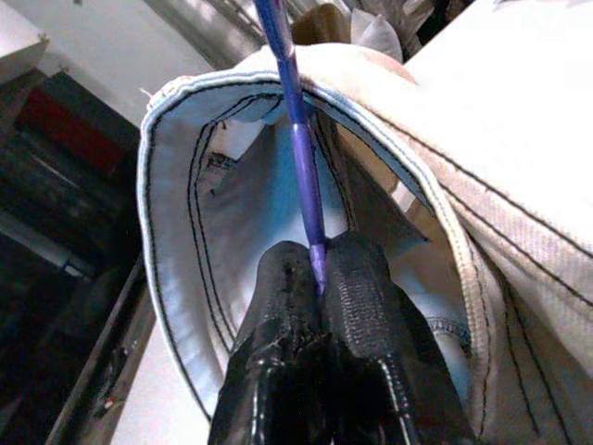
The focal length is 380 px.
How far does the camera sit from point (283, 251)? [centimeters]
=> I'd say 8.5 cm.
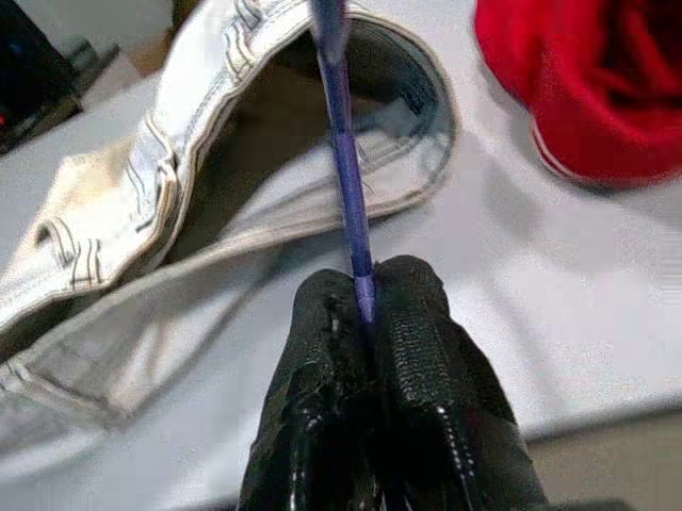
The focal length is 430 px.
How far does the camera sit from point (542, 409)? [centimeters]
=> I'd say 13.5 cm.
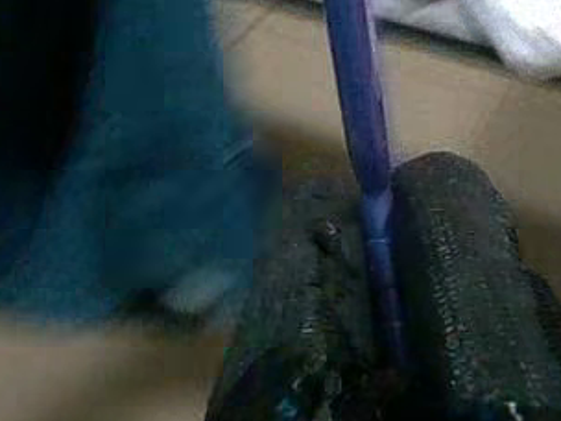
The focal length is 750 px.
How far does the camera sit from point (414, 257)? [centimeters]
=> I'd say 7.2 cm.
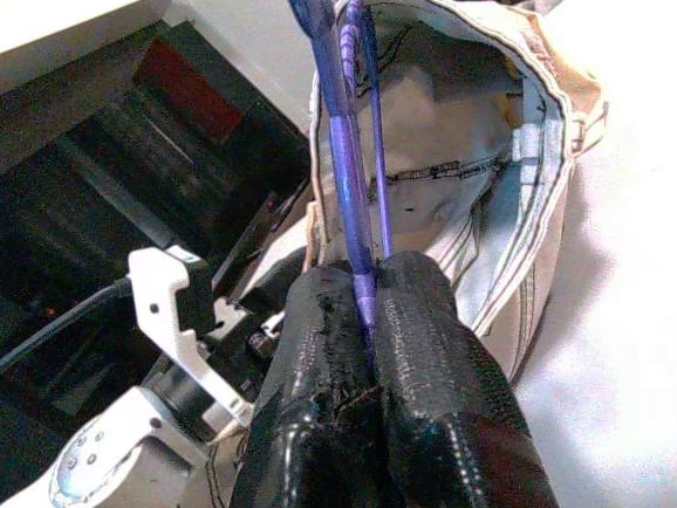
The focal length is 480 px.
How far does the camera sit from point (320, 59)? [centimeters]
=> I'd say 7.8 cm.
